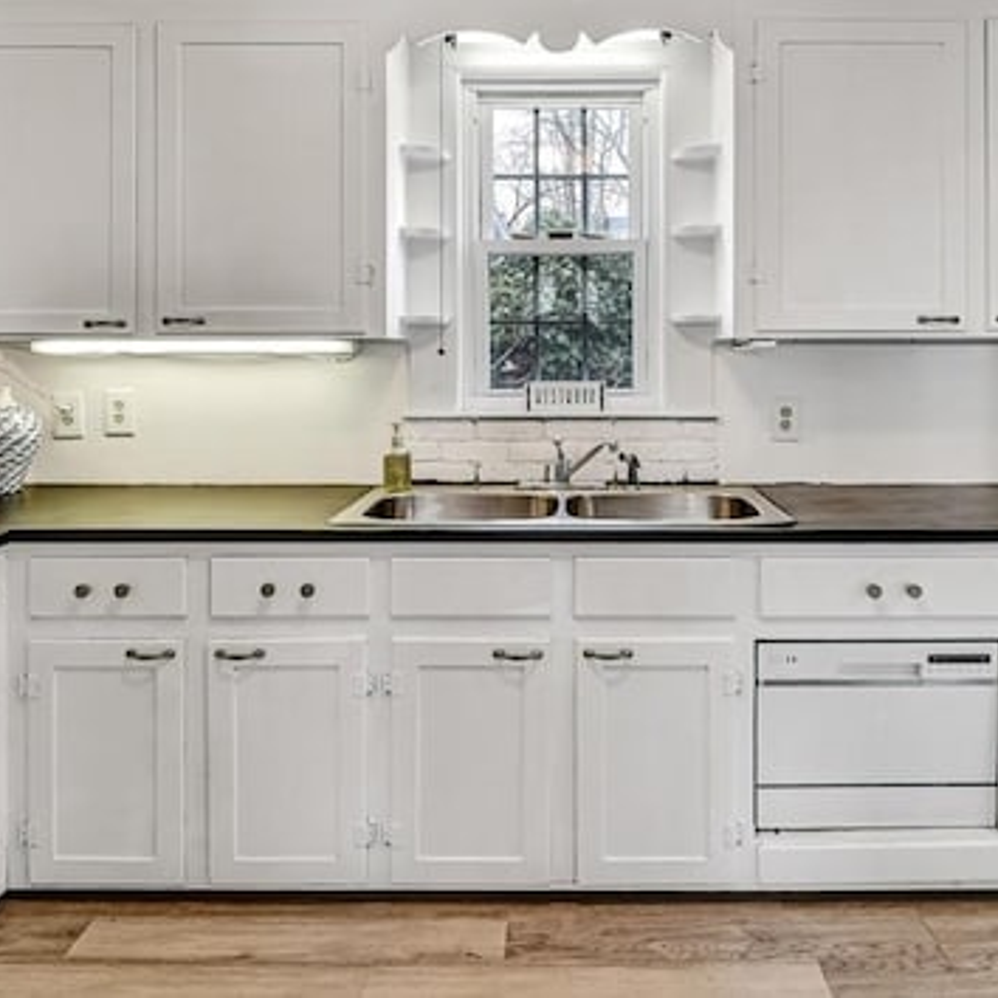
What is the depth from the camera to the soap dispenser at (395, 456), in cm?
306.8
